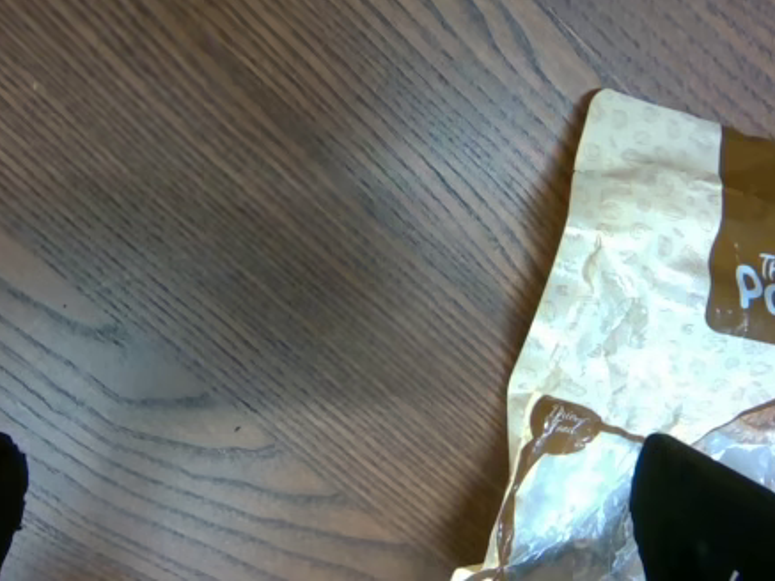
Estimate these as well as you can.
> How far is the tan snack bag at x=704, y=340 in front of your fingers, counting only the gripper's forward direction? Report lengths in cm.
9.6 centimeters
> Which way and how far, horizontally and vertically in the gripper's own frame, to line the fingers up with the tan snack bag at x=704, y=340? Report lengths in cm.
right: 13.4 centimeters / down: 4.0 centimeters
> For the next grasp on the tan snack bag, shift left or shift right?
right
